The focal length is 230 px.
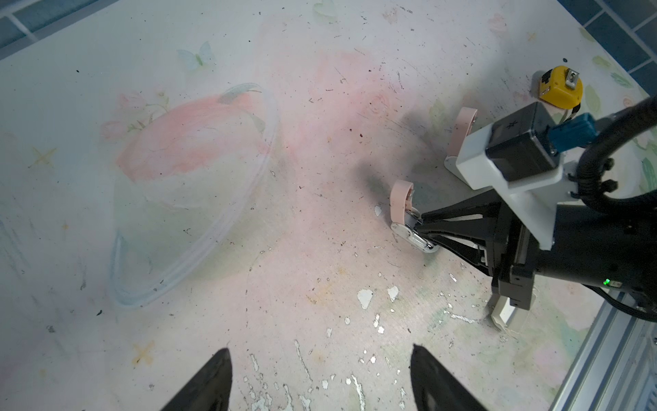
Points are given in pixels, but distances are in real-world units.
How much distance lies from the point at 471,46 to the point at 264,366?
51.7 centimetres

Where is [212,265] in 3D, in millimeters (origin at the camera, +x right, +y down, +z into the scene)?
(-116, 42, 250)

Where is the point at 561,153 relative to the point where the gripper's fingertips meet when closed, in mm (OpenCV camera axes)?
(140, -89, 39)

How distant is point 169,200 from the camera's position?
25.5 cm

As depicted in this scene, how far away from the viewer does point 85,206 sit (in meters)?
0.241

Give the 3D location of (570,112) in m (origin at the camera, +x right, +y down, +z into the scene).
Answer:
(0.401, -0.168, 0.369)

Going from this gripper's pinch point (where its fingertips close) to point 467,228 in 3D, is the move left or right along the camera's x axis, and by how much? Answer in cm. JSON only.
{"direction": "right", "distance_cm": 13.4}

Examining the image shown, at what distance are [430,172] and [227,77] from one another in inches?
11.45

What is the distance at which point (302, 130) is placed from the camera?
29.6 cm

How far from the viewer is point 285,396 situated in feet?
0.781

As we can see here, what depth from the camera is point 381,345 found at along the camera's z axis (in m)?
0.262

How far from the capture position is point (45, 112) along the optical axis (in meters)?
0.253

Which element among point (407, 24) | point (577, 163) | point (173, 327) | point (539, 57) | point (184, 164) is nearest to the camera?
point (577, 163)

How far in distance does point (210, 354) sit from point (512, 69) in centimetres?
57.0

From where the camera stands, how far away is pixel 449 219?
24.4 centimetres

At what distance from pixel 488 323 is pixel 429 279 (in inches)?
3.57

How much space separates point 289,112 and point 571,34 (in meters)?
0.529

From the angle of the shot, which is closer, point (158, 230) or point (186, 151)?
point (158, 230)

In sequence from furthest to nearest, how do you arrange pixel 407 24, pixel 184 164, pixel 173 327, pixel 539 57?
pixel 539 57 > pixel 407 24 > pixel 184 164 > pixel 173 327

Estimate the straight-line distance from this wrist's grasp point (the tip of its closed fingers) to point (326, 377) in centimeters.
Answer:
18.4

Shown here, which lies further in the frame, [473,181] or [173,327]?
[173,327]

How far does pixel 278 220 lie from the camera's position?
0.269m

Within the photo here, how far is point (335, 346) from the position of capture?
10.01 inches

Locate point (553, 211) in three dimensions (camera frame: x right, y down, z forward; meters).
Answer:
(0.167, -0.009, 0.164)

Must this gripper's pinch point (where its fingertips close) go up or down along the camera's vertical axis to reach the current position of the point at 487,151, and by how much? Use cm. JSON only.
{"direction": "up", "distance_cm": 9.3}

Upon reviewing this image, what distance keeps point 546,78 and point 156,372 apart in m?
0.635

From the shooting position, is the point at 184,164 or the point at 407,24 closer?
the point at 184,164
